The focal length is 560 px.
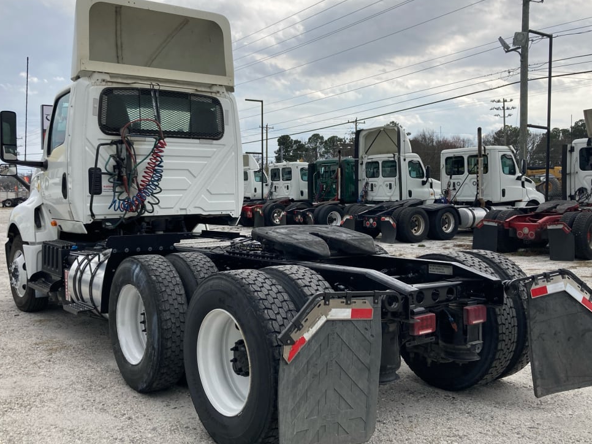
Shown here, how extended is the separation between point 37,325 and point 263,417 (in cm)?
446

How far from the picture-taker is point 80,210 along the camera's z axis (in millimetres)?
5357

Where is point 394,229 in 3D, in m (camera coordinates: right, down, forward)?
(2.81, 0.21, 16.20)

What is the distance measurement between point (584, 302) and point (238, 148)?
3.82 meters

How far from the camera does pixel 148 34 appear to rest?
5950 mm

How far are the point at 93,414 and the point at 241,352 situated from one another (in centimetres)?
134

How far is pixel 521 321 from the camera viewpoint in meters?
3.82

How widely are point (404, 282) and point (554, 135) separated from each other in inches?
2581

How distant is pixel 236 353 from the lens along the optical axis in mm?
3158

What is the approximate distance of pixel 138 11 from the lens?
5.75m

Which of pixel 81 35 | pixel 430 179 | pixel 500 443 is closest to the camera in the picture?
pixel 500 443

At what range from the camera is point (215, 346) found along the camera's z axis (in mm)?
3488

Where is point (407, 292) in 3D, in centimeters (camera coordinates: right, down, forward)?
(61, 39, 313)

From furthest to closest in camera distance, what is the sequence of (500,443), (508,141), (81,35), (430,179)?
(508,141)
(430,179)
(81,35)
(500,443)

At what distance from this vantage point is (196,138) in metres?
5.89

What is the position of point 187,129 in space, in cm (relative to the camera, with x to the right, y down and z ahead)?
(-113, -97, 583)

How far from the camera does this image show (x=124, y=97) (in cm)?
551

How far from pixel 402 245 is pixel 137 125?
36.8 feet

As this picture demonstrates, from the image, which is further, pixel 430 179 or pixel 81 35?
pixel 430 179

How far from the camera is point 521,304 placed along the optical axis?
384 cm

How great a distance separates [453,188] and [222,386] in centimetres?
1649

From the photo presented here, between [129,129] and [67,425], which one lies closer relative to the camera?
[67,425]

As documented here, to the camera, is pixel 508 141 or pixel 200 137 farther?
pixel 508 141
